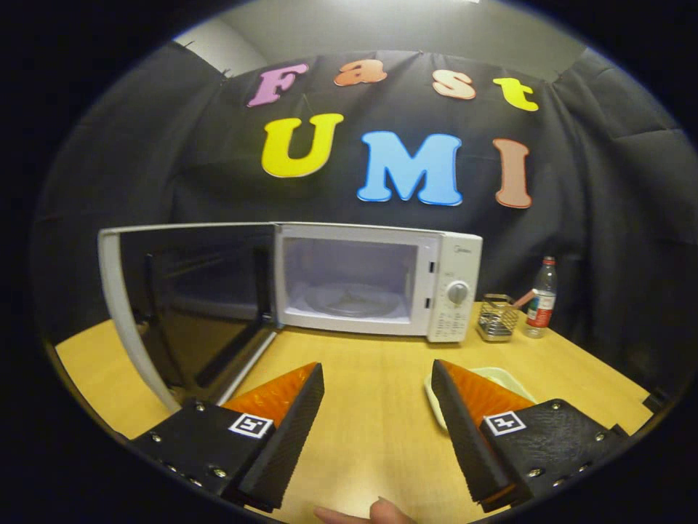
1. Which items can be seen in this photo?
Microwave, bottle, metal holder, pale tray, colourful letters, gripper jaws, fingertips
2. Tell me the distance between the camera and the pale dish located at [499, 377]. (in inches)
10.8 inches
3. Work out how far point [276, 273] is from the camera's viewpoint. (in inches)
17.4 inches
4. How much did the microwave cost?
Can't tell from the photo
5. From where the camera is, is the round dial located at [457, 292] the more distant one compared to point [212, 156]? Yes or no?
no
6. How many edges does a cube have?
Twelve edges
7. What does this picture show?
A two-jawed gripper faces an open white microwave on a wooden table, with colourful letters on a black curtain behind it.
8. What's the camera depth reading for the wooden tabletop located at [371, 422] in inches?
8.8 inches
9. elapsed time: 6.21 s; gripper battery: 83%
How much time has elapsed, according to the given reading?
The elapsed time is 6.21 s.
